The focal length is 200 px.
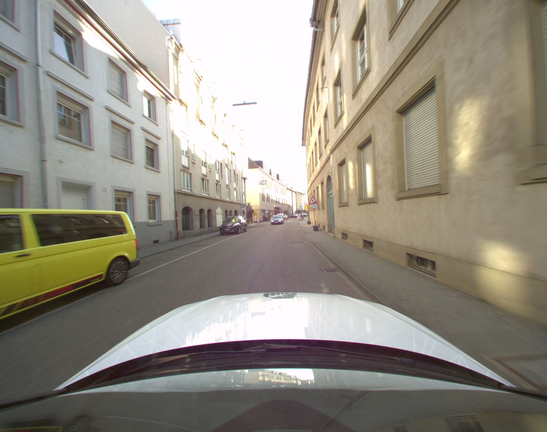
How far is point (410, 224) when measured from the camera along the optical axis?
490cm

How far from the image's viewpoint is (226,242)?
12579 mm

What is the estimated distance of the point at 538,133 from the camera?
2.49m

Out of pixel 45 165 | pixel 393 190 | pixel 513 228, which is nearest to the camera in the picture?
pixel 513 228

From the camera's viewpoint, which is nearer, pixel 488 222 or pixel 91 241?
pixel 488 222

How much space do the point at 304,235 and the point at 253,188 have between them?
34.4 m

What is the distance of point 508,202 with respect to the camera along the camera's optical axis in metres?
2.77

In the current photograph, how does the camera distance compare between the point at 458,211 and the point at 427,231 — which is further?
the point at 427,231

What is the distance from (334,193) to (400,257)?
6741mm

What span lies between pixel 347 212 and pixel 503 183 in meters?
6.80

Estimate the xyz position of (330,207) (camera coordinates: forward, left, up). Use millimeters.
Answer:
(14845, -3849, 550)

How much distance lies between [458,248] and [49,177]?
36.7 feet

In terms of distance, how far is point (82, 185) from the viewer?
7.87 metres

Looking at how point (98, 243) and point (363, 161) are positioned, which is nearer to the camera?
point (98, 243)

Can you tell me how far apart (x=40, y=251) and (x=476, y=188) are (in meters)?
7.26

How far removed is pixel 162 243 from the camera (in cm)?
1267

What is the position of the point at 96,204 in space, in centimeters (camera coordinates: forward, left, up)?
(839, 741, 40)

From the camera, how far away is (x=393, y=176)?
17.9 ft

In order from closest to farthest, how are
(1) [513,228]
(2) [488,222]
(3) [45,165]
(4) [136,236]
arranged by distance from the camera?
(1) [513,228]
(2) [488,222]
(4) [136,236]
(3) [45,165]

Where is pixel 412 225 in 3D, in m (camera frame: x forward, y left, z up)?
(4.82, -3.18, -0.25)

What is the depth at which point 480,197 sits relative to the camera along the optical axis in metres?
3.13

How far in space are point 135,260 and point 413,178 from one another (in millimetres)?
7681

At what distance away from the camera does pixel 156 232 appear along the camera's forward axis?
12.2 meters
